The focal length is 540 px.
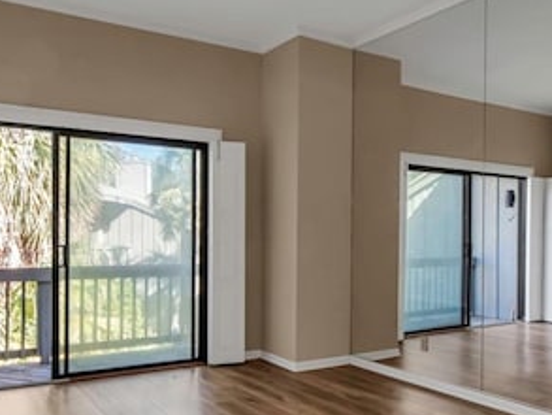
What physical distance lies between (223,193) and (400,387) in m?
2.30

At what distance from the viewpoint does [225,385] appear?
14.1ft

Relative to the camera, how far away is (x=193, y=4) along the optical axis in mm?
4464

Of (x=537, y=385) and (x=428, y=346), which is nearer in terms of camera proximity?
(x=537, y=385)

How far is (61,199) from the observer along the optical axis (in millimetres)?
4522

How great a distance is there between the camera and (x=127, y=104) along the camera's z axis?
481cm

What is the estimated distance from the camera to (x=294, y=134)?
194 inches

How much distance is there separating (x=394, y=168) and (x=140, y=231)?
236cm

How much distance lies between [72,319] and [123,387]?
2.45ft

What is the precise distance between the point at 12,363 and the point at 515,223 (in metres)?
4.92

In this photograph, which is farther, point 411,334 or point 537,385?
point 411,334

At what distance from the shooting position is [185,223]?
5136mm

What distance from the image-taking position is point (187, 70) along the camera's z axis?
200 inches

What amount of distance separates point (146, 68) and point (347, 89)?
185cm

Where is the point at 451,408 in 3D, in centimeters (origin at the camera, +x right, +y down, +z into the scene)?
(125, 143, 374)

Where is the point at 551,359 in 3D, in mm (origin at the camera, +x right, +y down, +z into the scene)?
(1960, 1083, 3751)

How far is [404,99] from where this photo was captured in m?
4.89

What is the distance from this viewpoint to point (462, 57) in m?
4.38

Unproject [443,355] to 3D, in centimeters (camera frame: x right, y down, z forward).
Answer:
(139, 123, 439)

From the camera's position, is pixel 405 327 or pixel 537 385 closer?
pixel 537 385

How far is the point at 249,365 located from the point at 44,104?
2838mm
